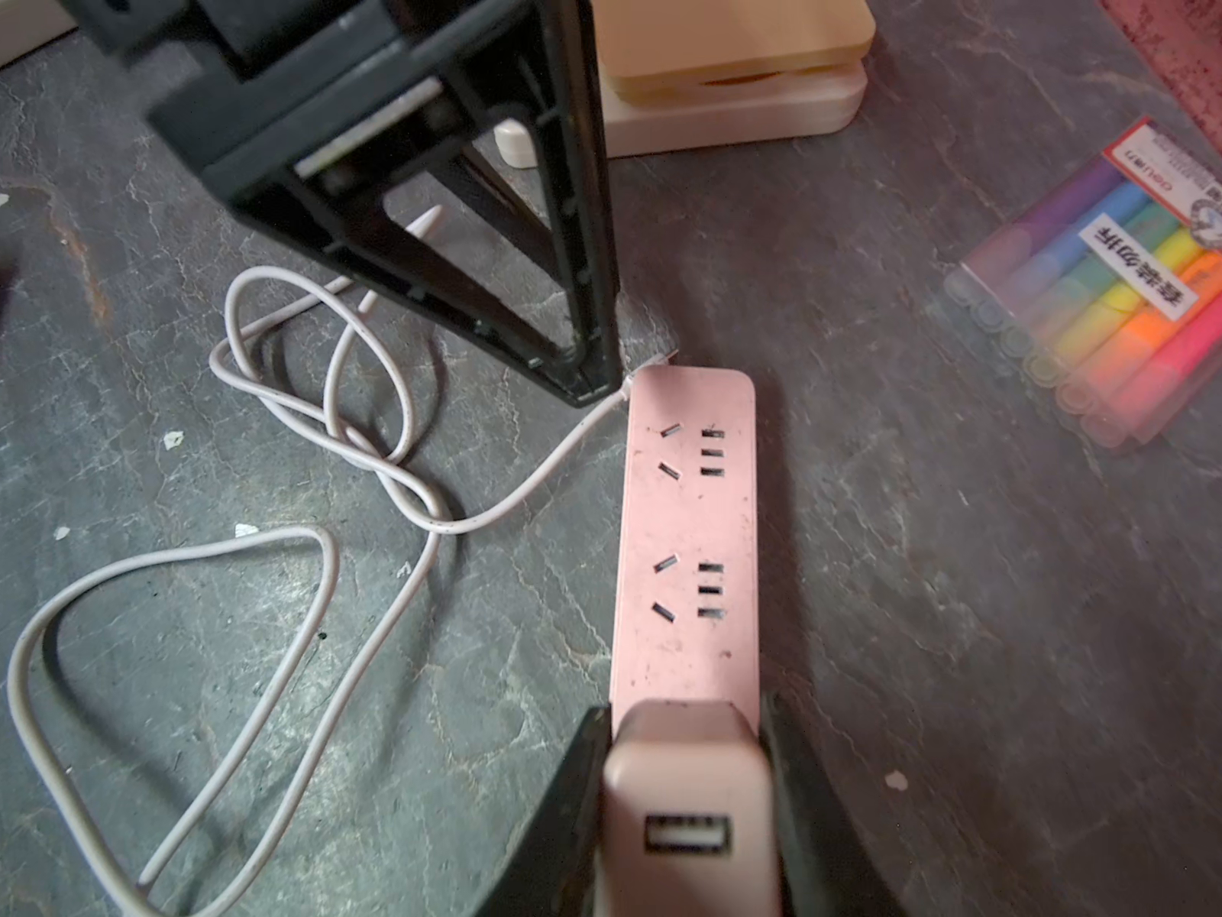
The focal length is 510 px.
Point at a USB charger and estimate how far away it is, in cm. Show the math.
Location: (689, 794)
Opposite edges: (602, 808), (773, 808)
Span in pixels = 773 - 602 = 171 px
Physical span: about 2.4 cm
Distance = focal length * physical span / span in pixels = 510 * 2.4 / 171 = 7.2 cm
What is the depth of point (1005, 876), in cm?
16.5
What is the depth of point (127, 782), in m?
0.162
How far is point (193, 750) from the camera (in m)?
0.166
